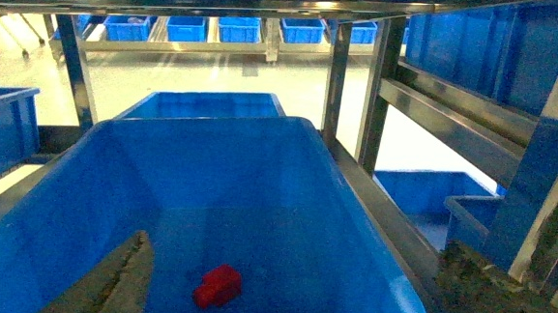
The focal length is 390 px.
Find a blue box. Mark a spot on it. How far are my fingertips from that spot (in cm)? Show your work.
Where the fingertips would meet: at (288, 252), depth ≈ 10.1 cm
Blue box: at (159, 104), depth ≈ 101.9 cm
Ahead = object depth - fingertip depth = 101.9 - 10.1 = 91.8 cm
Right of the fingertips ≈ -25.7 cm
Down from the fingertips ≈ -18.2 cm
Distance = sqrt(ahead^2 + right^2 + down^2) = sqrt(91.8^2 + (-25.7)^2 + (-18.2)^2) = 97.1 cm
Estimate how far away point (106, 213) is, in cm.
56.3
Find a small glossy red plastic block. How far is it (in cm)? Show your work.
Location: (221, 283)
Edges: (194, 301), (239, 274)
Span in the image = sqrt((239 - 194)^2 + (301 - 274)^2) = 52 px
Real span ≈ 6.0 cm
Depth = focal length * real span / span in the image = 390 * 6.0 / 52 = 45.0 cm
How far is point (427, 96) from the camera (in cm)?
79.2
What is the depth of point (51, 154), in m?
1.05
